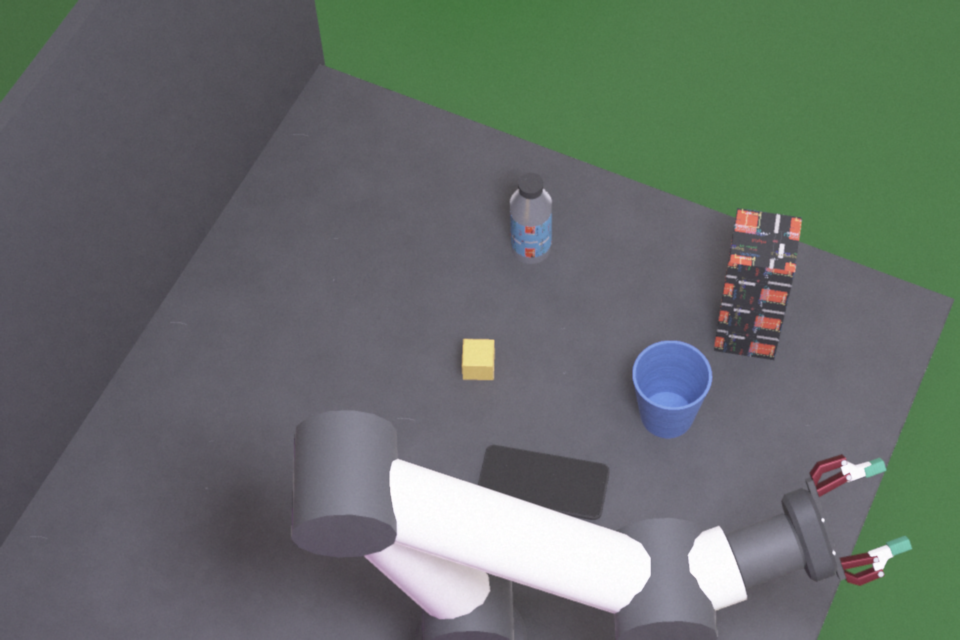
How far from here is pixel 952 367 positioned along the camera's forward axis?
3.130 metres

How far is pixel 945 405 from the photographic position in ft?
10.146

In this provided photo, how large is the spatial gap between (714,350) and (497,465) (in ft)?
1.001

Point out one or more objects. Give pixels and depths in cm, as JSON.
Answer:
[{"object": "block", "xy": [478, 359], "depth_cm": 212.1}, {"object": "phone", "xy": [546, 480], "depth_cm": 206.8}]

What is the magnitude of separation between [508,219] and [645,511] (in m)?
0.436

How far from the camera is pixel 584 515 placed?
80.51 inches

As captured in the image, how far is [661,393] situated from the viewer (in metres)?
2.127

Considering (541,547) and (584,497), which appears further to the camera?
(584,497)

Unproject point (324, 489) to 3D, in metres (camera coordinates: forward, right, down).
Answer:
(1.550, -0.135, 0.148)

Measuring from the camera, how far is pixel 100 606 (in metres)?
2.014

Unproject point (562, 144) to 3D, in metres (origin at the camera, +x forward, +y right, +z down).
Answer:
(3.400, 0.158, -0.335)

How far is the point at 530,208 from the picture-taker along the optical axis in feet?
7.008

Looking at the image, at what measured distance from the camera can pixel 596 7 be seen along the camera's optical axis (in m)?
3.570

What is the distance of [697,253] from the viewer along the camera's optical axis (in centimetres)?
223.1

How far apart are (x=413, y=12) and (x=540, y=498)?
1742 millimetres

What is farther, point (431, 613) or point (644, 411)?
point (644, 411)

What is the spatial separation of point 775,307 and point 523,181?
1.096 ft

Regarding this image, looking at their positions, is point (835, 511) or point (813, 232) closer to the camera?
point (835, 511)
